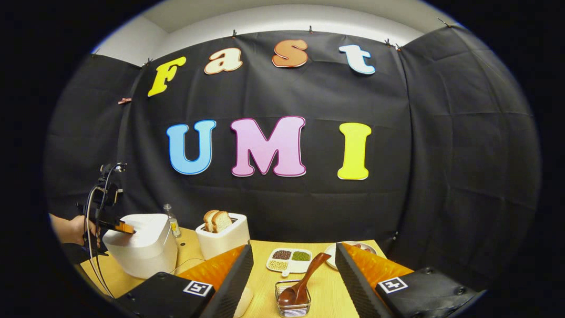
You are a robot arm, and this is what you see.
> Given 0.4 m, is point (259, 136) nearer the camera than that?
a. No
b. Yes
a
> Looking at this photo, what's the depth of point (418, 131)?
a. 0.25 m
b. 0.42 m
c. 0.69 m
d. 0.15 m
c
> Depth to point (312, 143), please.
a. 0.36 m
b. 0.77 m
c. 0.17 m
b
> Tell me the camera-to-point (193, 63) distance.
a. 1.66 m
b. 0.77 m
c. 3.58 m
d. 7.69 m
b
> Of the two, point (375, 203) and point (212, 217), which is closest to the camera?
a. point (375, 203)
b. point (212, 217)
b
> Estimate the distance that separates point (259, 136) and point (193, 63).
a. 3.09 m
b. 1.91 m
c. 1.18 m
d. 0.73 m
d
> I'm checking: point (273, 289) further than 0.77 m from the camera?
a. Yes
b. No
b
